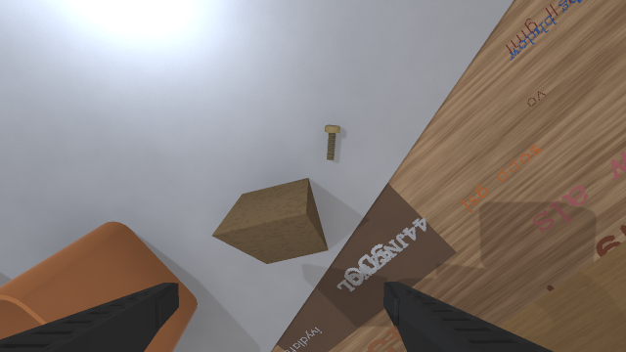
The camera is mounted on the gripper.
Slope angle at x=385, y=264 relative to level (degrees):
0
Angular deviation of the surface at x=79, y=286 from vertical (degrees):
0
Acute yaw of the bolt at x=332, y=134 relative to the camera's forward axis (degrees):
2
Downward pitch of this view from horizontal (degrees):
73
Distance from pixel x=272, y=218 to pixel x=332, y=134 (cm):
6.5
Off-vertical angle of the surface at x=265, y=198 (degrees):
0
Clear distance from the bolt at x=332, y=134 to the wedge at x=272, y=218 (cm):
1.8
